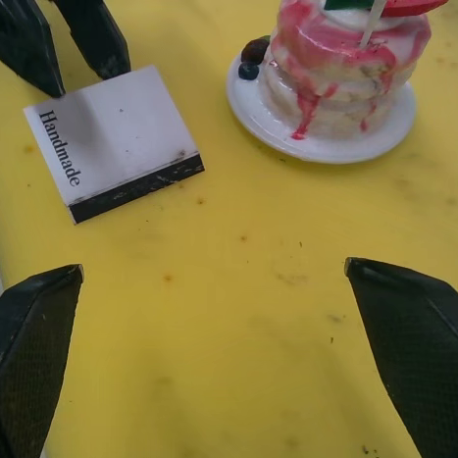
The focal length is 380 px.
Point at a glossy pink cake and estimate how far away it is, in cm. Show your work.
Location: (333, 88)
Endpoints: (263, 63), (403, 83)
Apparent span = sqrt((403 - 263)^2 + (83 - 63)^2) = 141 px
Real span: about 7.8 cm
Distance from the camera = focal length * real span / apparent span = 380 * 7.8 / 141 = 21.0 cm
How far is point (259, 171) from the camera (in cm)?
23.4
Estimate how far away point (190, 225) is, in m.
0.22
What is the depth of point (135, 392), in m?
0.17
